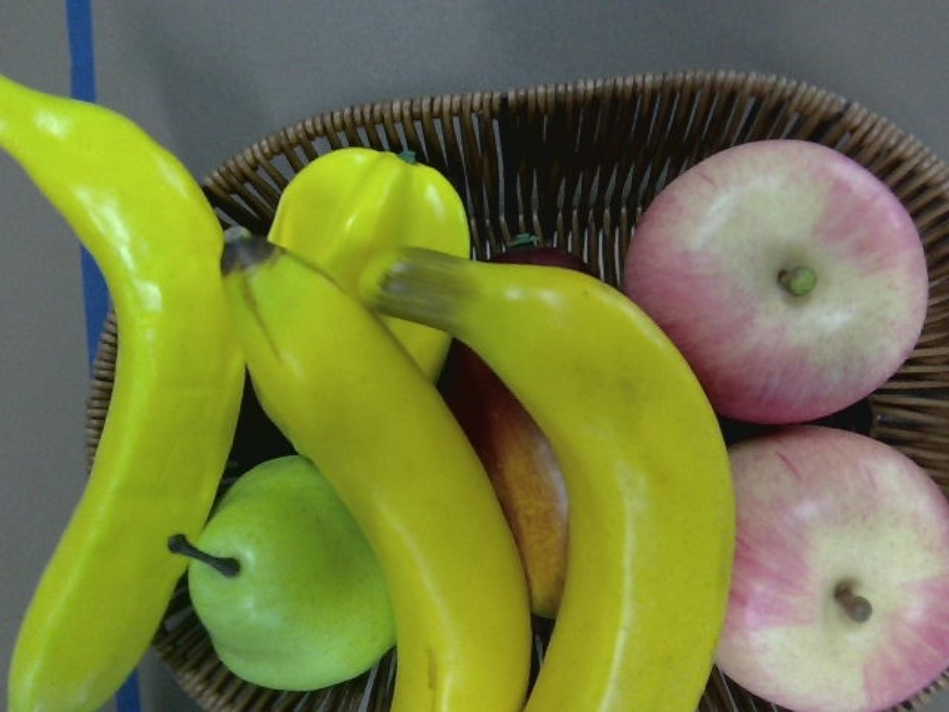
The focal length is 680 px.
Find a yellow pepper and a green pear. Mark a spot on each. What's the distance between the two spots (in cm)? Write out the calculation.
Yellow pepper: at (371, 224), depth ≈ 19.2 cm
Green pear: at (288, 602), depth ≈ 18.8 cm
Offset in the image plane ≈ 10.7 cm
Depth offset = 19.2 - 18.8 = 0.4 cm
Distance = √(offset in the image plane² + depth offset²) = √(10.7² + 0.4²) = 10.7 cm
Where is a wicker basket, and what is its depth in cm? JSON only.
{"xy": [622, 135], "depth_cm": 22.9}
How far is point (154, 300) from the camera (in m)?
0.20
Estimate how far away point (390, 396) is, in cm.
16.7
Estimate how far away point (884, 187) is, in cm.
18.5
